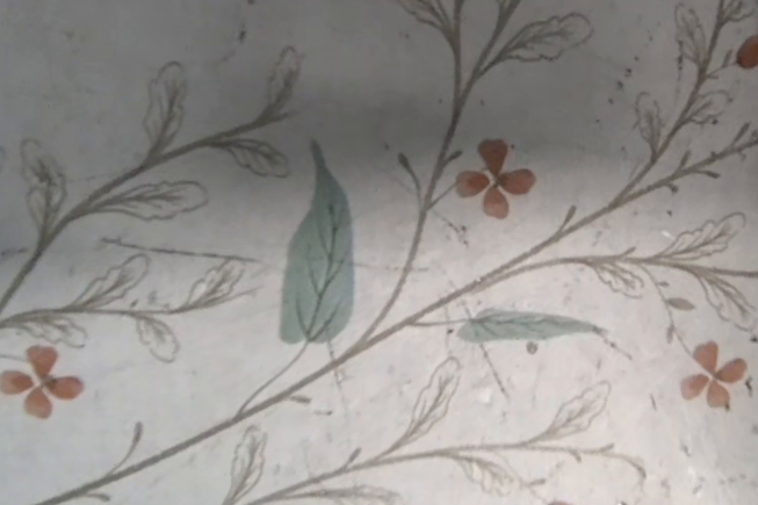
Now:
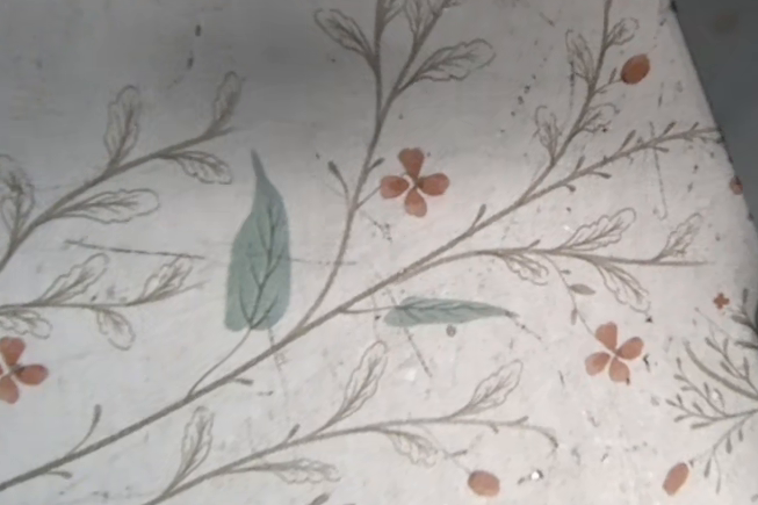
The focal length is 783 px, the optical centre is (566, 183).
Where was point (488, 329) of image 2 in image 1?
[573, 346]
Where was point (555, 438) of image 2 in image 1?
[643, 468]
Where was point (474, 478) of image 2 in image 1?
out of view
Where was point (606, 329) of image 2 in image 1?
[706, 348]
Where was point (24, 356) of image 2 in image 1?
[57, 368]
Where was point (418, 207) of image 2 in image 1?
[499, 207]
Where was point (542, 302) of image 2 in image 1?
[635, 317]
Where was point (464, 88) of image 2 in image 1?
[556, 71]
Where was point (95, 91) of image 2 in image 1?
[134, 67]
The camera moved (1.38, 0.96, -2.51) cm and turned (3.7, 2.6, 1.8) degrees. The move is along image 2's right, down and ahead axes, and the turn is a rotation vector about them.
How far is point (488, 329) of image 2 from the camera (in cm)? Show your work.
In image 1: (573, 346)
Lens distortion: small, but non-square pixels can throw off triangulation
Depth by eye ≈ 18.3 cm
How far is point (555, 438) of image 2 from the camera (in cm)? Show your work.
In image 1: (643, 468)
Lens distortion: small, but non-square pixels can throw off triangulation
Depth by eye ≈ 19.0 cm
